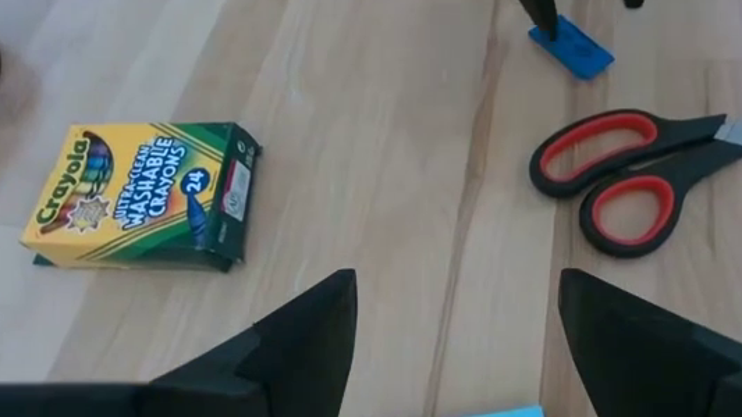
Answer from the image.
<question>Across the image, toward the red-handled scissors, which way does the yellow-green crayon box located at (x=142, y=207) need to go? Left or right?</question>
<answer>right</answer>
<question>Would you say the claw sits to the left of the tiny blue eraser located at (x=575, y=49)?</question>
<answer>yes</answer>
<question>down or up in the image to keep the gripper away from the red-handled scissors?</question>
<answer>down</answer>
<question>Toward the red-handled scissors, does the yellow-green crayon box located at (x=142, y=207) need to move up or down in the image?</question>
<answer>up</answer>
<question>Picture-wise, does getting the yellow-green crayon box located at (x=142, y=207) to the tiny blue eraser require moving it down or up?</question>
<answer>up</answer>
